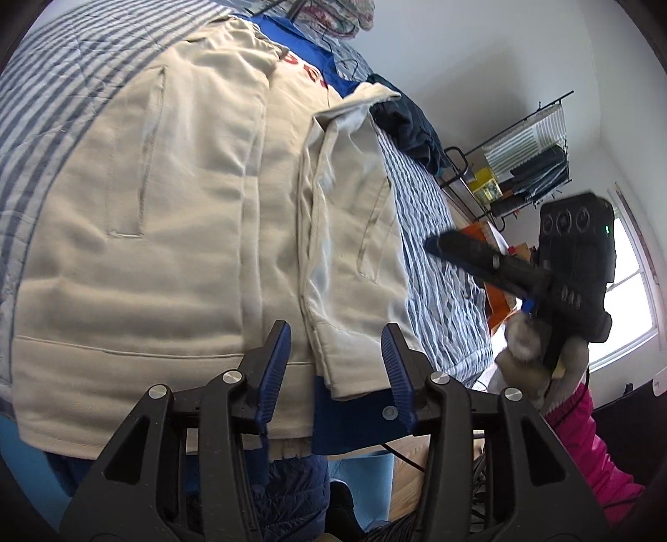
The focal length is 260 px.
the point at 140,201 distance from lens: 0.112 m
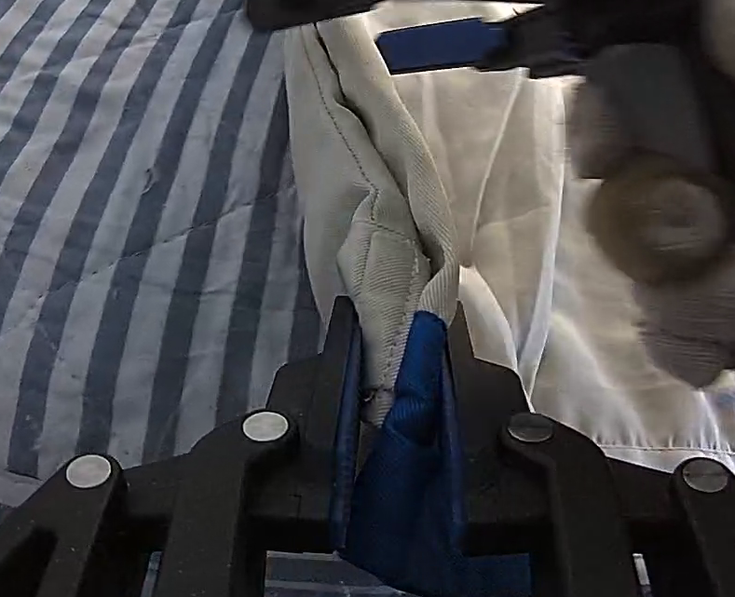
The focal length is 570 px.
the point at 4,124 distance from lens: 0.206 m
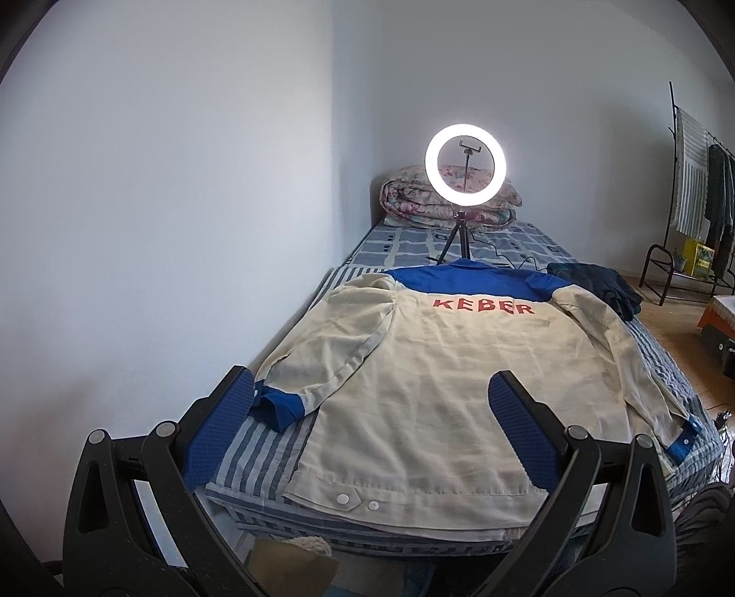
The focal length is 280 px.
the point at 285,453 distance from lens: 0.347 m
